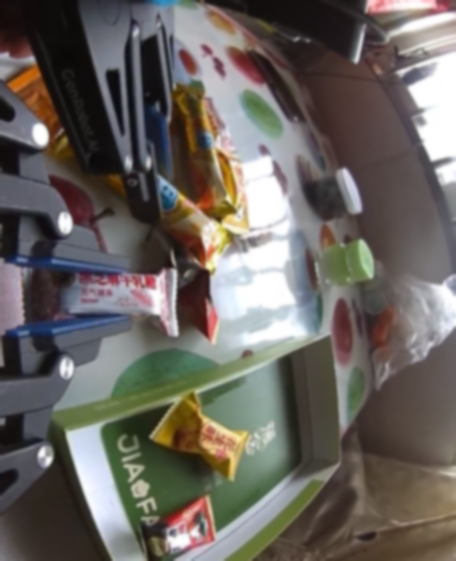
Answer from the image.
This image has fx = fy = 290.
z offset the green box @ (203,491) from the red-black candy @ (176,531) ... 4.0 cm
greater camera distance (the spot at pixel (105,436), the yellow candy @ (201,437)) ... The yellow candy @ (201,437)
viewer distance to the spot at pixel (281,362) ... 25.3 cm
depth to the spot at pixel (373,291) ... 49.2 cm
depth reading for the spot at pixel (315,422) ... 26.6 cm
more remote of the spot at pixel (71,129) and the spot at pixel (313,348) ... The spot at pixel (313,348)
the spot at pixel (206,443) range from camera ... 15.1 cm
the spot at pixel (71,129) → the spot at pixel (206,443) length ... 17.0 cm
